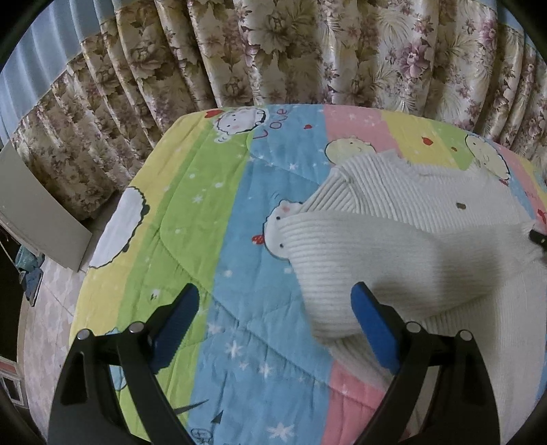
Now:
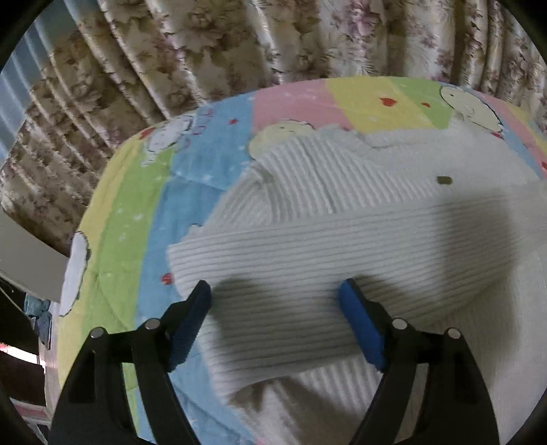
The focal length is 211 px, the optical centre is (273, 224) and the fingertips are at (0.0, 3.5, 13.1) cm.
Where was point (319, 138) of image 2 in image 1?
[382, 158]
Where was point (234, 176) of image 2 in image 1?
[316, 171]
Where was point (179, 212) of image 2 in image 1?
[269, 188]
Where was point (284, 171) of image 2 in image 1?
[360, 176]
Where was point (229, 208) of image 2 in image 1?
[325, 195]
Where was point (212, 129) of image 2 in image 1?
[289, 127]
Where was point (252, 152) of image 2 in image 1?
[330, 156]
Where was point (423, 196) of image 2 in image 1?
[447, 213]
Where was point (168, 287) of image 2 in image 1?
[259, 247]
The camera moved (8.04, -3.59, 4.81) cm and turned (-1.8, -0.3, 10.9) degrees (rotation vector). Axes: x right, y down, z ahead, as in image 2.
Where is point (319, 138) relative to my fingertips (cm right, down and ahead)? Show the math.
Match in image 1: (382, 158)
Lens distortion: too large to triangulate
Depth by eye ≈ 18.6 cm
Right of the camera ≈ 4.3 cm
Down from the camera ≈ -8.2 cm
From the fingertips = (right, down, depth) − fingertips = (4.3, -8.2, 18.6) − (0.0, 3.5, 13.1) = (4.3, -11.7, 5.5) cm
Between the fingers? no
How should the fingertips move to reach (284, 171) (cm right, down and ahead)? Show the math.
Match in image 1: (360, 176)
Lens distortion: too large to triangulate
Depth by eye ≈ 17.5 cm
Right of the camera = (x − centre x) × depth / focal length = (284 − 273) × 17.5 / 211 = 0.9 cm
Down from the camera = (y − centre y) × depth / focal length = (171 − 224) × 17.5 / 211 = -4.4 cm
From the fingertips = (right, down, depth) − fingertips = (0.9, -4.4, 17.5) − (0.0, 3.5, 13.1) = (0.9, -7.9, 4.4) cm
Between the fingers? no
